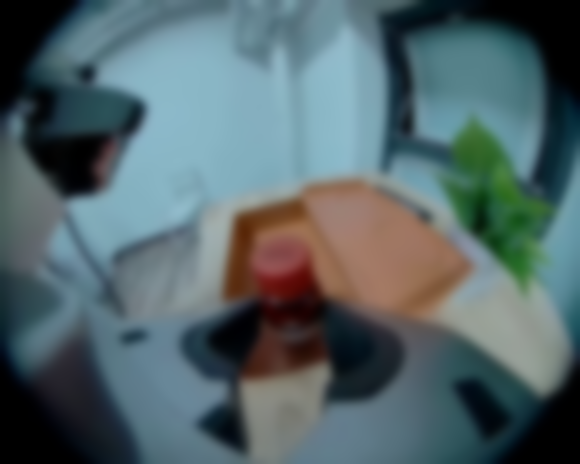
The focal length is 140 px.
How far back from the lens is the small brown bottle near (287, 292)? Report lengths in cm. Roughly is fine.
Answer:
About 8 centimetres
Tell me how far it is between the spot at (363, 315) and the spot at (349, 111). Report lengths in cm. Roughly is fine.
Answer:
About 94 centimetres
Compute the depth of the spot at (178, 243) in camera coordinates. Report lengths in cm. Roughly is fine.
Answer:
About 129 centimetres
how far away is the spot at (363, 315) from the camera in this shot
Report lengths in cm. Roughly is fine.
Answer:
About 7 centimetres
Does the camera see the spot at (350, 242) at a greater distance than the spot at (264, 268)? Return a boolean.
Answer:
True
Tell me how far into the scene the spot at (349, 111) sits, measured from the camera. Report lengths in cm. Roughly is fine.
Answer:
About 59 centimetres
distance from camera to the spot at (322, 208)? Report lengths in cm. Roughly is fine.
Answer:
About 20 centimetres
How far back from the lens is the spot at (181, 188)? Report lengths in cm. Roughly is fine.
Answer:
About 135 centimetres
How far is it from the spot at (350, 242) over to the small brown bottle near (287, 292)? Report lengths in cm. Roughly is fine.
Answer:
About 10 centimetres
